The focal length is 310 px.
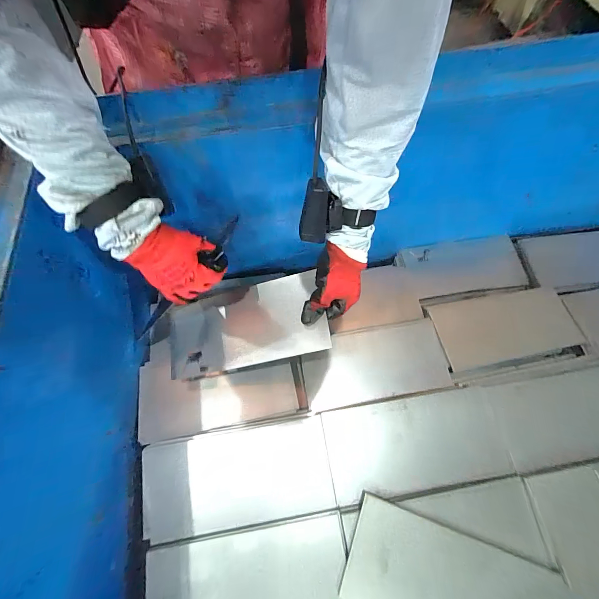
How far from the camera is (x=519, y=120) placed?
1031mm

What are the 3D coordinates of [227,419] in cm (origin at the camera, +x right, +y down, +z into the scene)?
(-11.6, 19.3, 50.3)

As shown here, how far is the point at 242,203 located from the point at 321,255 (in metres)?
0.167

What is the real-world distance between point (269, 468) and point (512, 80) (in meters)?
1.311

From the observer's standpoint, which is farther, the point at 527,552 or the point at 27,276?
the point at 527,552

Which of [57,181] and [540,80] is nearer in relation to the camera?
[57,181]

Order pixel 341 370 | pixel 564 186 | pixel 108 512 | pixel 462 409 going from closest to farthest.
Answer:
pixel 108 512 < pixel 462 409 < pixel 341 370 < pixel 564 186

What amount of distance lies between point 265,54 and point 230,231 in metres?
0.241

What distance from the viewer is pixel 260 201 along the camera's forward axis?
505 mm

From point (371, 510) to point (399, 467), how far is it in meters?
0.071

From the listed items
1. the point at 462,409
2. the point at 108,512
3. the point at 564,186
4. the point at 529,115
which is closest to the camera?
the point at 108,512

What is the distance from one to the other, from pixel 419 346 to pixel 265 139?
44.2 centimetres

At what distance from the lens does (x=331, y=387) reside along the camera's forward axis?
21.47 inches

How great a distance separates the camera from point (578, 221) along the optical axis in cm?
81.1

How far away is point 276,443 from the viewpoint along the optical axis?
475 millimetres

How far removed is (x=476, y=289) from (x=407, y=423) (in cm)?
38.2

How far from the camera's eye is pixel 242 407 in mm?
510

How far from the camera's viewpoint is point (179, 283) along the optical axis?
1.254ft

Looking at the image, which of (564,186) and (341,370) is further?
(564,186)

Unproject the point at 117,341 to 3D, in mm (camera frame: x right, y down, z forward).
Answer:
(-284, 65, 489)

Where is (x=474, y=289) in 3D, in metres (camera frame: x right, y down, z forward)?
(0.390, -0.023, 0.698)

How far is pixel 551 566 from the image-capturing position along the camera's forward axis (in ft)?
1.309

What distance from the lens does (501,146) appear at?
1060 mm
